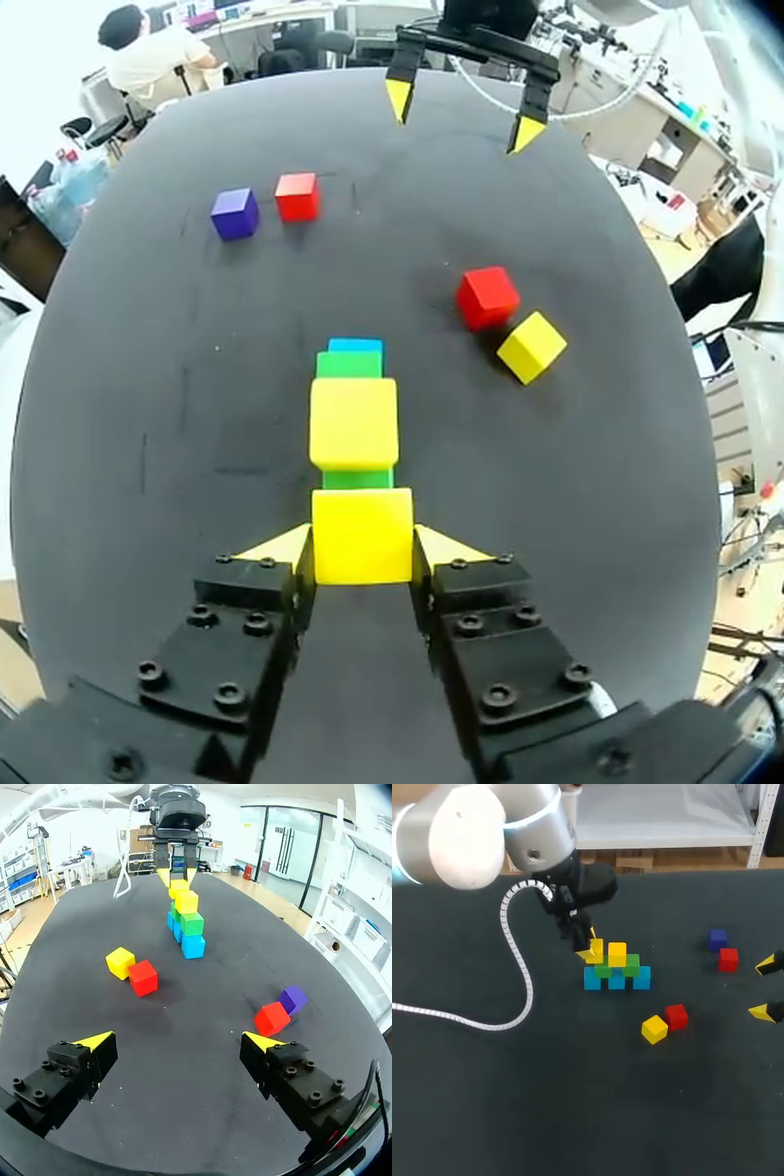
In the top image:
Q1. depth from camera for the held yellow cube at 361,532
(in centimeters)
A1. It's about 9.8 cm away.

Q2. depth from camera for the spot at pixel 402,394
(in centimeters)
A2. It's about 22.0 cm away.

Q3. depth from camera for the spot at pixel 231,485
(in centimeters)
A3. It's about 19.3 cm away.

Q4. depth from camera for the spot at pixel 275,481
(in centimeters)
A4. It's about 19.6 cm away.

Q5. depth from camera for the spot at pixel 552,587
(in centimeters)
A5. It's about 18.6 cm away.

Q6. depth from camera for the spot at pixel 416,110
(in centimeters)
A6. It's about 34.2 cm away.

